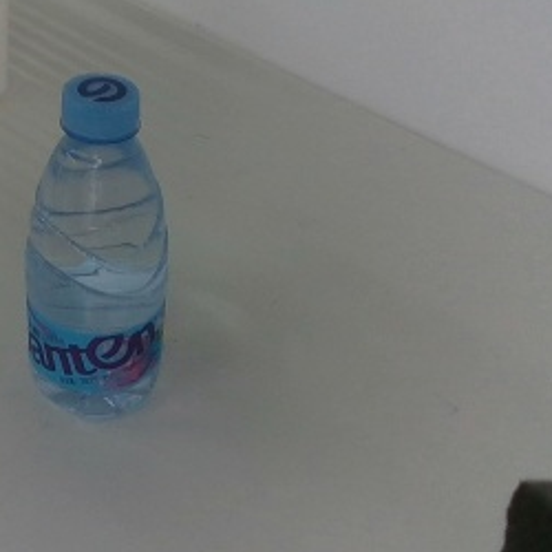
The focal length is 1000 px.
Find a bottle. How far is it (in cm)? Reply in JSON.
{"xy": [96, 250], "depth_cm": 41.2}
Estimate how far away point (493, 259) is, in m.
0.583
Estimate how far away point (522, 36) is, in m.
0.603
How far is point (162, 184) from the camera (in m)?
0.632
